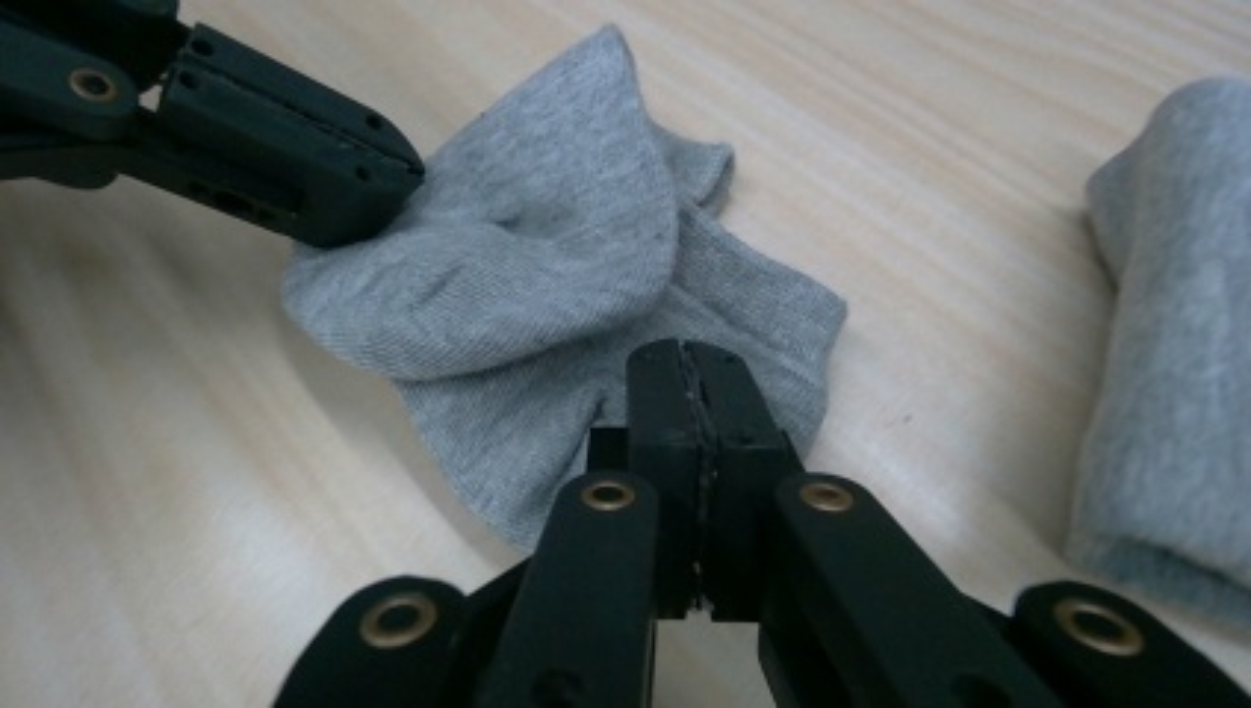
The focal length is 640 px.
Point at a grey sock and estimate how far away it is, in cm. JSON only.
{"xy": [1161, 520], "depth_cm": 8.0}
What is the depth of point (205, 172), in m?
0.101
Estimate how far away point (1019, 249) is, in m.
0.130
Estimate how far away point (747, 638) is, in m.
0.102
